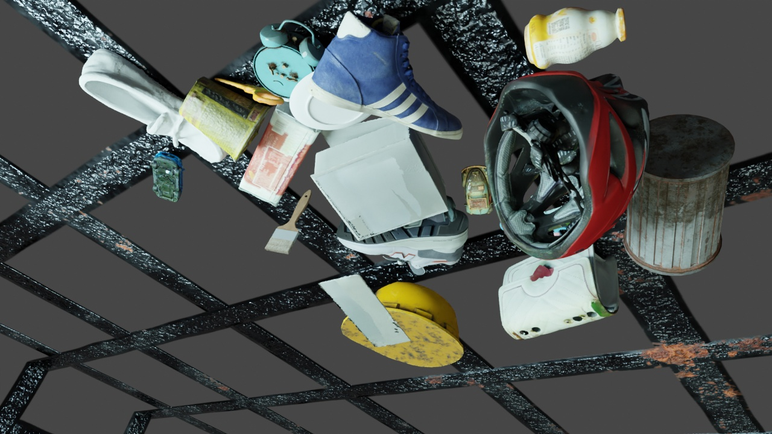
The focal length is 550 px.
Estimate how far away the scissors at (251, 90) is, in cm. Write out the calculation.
Edges: (215, 78), (284, 102)
True size parallel to the image plane ≈ 10.8 cm
Apparent size = √((284 - 215)² + (102 - 78)²) = 73 px
Distance from the camera = focal length × true size / apparent size = 550 × 10.8 / 73 = 81.4 cm
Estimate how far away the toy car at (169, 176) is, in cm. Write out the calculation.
Edges: (167, 151), (167, 200)
True size parallel to the image plane ≈ 8.9 cm
Apparent size = 200 - 151 = 49 px
Distance from the camera = focal length × true size / apparent size = 550 × 8.9 / 49 = 99.9 cm
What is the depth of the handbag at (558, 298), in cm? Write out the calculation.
Edges: (498, 304), (618, 281)
True size parallel to the image plane ≈ 21.8 cm
Apparent size = √((618 - 498)² + (304 - 281)²) = 122 px
Distance from the camera = focal length × true size / apparent size = 550 × 21.8 / 122 = 98.3 cm
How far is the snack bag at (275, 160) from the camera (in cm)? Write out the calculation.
Edges: (287, 101), (242, 191)
True size parallel to the image plane ≈ 16.7 cm
Apparent size = √((287 - 242)² + (191 - 101)²) = 101 px
Distance from the camera = focal length × true size / apparent size = 550 × 16.7 / 101 = 90.9 cm
